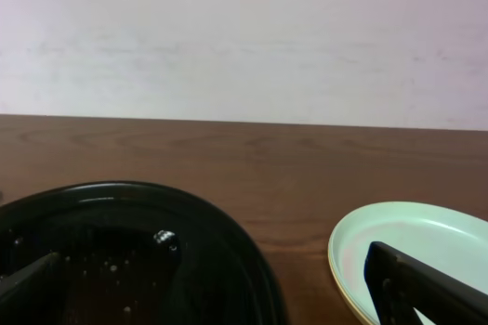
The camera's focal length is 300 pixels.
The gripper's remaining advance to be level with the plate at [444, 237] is eighteen centimetres.
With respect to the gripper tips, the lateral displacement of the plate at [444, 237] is twenty-five centimetres to the right.
